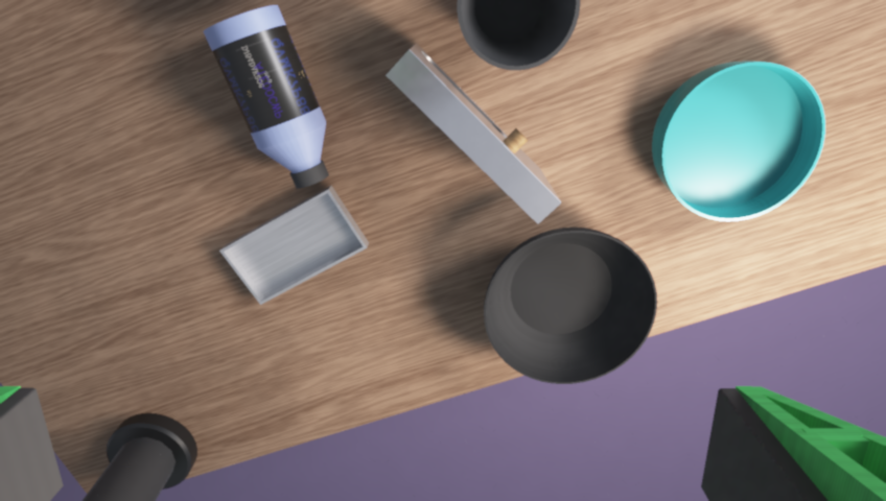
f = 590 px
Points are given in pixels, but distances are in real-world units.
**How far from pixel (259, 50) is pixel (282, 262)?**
~20 cm

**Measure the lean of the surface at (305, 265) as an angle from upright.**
~89°

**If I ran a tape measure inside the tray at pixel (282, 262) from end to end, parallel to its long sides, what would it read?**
~12 cm

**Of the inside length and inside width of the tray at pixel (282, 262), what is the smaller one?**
~6 cm

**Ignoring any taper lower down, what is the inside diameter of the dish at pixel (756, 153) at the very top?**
~13 cm

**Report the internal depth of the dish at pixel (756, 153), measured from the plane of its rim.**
~3 cm

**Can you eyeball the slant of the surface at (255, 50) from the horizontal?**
~18°

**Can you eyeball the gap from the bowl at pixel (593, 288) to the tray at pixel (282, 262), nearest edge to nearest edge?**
~12 cm

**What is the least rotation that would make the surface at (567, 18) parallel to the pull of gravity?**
~10°

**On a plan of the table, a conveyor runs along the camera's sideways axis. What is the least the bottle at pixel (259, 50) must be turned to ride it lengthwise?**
~71°

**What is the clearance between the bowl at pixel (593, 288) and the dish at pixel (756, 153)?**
~6 cm

